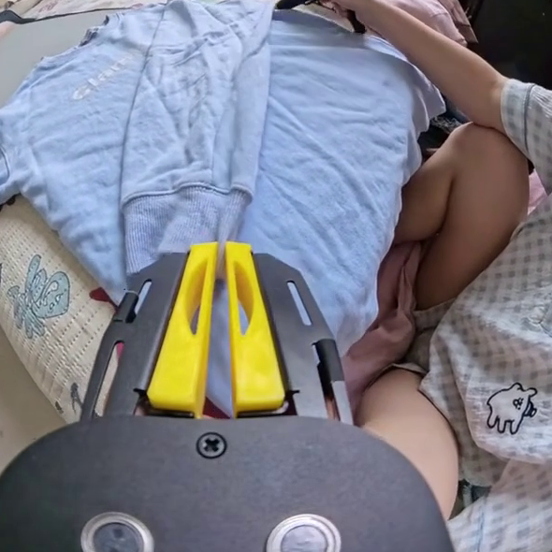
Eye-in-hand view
Is it the case that the point at (262, 383) is closer to the camera than the point at (66, 96)? Return a boolean. Answer: True
Is it the case that the point at (204, 177) is closer to the camera than the point at (407, 362)? Return a boolean. Answer: True
Is it the case that the point at (203, 166) is closer to the camera than the point at (260, 323)? Return a boolean. Answer: False
Tell me the distance between the camera and the point at (278, 335). Give it in centimetres. Digits only. Answer: 8
I need the actual distance from the point at (278, 335) to the point at (407, 362), not the on-screen one. Give it in centimetres. Digits only. Answer: 51
I need the actual distance from the point at (262, 383) to the point at (66, 96), not the on-screen one. Give it in centimetres. Digits only. Answer: 42
What distance is there between the point at (260, 323) and the point at (203, 166)? Give it in centimetres. Digits only. Answer: 16
